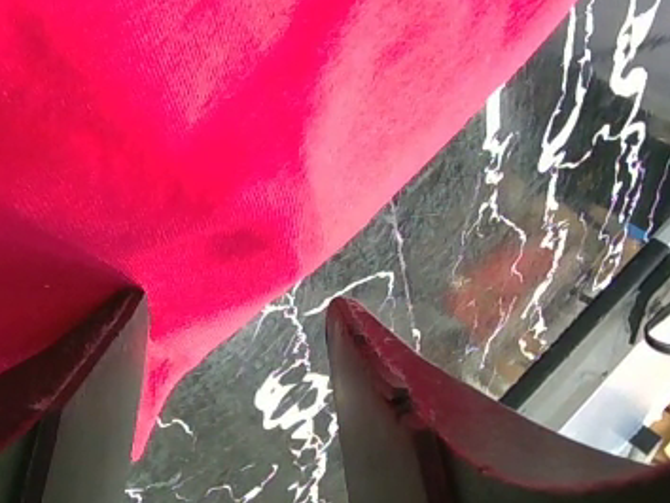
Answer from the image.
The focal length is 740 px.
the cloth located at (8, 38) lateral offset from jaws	Left: 0.03 metres
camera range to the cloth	0.09 metres
